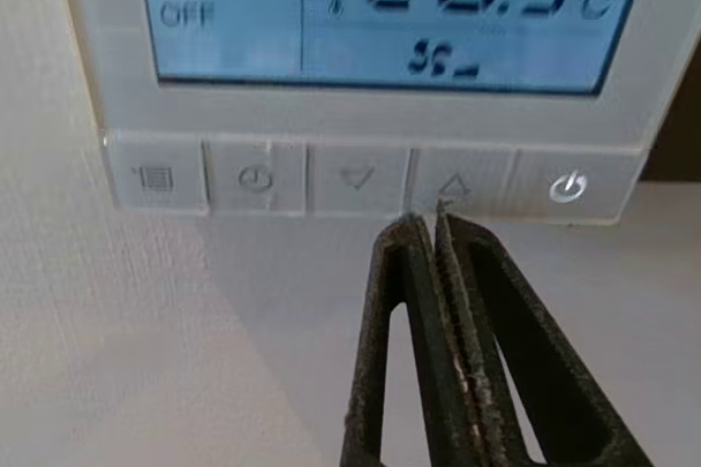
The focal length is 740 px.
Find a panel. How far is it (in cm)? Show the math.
Position in the image: (82, 27)
Opposite edges: (77, 39), (699, 39)
Size in pixels = 699 - 77 = 622 px
Physical size ≈ 8.4 cm
Depth = focal length · physical size / size in pixels = 740 · 8.4 / 622 = 10.0 cm
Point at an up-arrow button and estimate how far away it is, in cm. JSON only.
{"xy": [460, 186], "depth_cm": 11.6}
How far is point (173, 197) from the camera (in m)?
0.117
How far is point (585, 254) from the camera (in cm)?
15.8
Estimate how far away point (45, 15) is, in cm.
11.6
